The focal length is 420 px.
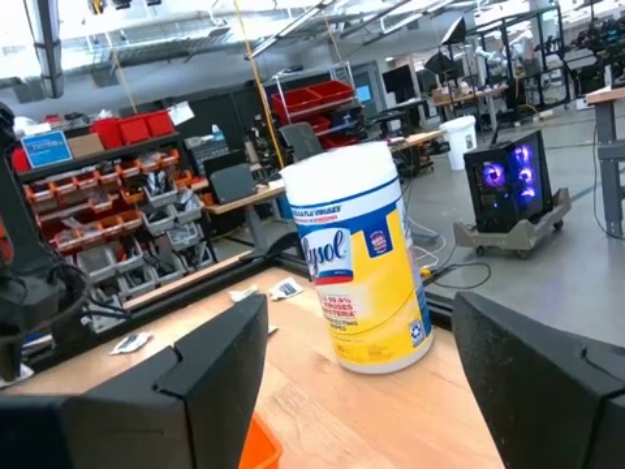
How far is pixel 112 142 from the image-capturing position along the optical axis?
7.942 feet

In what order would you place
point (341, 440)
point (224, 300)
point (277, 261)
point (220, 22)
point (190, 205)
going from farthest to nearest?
point (220, 22), point (190, 205), point (277, 261), point (224, 300), point (341, 440)

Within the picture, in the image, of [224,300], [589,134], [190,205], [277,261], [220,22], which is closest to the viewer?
[224,300]

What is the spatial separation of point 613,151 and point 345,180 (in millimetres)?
1908

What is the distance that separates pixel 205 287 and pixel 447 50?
487.6cm

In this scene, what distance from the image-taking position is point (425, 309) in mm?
415

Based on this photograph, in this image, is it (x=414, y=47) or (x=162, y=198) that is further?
(x=414, y=47)

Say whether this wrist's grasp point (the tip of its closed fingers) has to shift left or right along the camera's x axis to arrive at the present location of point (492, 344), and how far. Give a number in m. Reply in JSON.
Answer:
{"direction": "right", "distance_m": 0.024}

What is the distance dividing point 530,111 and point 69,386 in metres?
5.23

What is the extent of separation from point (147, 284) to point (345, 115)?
2.38 m

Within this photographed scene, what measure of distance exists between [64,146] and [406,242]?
2.46 meters

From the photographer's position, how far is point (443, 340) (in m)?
0.44

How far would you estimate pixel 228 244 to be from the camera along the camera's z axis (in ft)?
9.10

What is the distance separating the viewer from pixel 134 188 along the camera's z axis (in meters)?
2.57

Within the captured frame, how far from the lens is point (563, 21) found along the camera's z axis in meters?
4.29

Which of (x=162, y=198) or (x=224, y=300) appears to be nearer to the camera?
(x=224, y=300)

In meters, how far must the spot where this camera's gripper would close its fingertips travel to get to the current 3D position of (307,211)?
0.26

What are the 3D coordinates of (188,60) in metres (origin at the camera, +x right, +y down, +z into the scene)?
(-1.464, -2.046, 4.970)

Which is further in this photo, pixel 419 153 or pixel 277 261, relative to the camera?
pixel 419 153

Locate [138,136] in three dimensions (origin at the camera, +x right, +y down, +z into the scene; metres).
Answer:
(-1.014, -0.573, 2.468)

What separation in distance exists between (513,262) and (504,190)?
40.8 centimetres

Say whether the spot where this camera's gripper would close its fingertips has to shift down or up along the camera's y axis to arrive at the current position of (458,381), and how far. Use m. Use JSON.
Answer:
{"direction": "down", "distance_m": 0.112}

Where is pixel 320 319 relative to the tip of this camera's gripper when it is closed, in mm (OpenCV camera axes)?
(-1, 95, 455)

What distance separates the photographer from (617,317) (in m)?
1.64

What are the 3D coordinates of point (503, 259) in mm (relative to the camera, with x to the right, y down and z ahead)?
(1106, 147, 2423)

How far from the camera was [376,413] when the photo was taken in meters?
0.36

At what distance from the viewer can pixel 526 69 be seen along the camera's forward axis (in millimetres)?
4605
